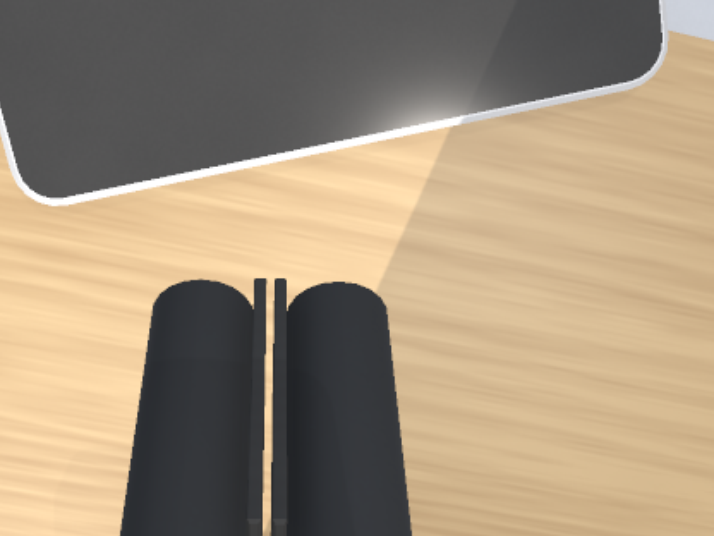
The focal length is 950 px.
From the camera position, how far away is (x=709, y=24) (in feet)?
0.71

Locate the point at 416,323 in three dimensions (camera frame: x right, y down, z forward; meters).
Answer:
(0.014, 0.013, 0.226)

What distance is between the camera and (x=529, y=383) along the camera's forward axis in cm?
23.4

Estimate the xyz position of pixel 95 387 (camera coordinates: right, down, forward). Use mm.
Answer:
(-62, 28, 221)

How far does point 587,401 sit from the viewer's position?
0.776 feet

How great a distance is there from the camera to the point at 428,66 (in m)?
0.20

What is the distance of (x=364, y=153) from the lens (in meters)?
0.21

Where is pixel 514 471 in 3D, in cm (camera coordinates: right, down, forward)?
(3.9, 5.0, 24.0)

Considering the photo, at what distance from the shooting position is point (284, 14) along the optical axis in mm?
194

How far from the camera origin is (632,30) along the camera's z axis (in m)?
0.20

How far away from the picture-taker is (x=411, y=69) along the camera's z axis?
201 mm

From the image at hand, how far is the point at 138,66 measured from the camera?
19.4 centimetres
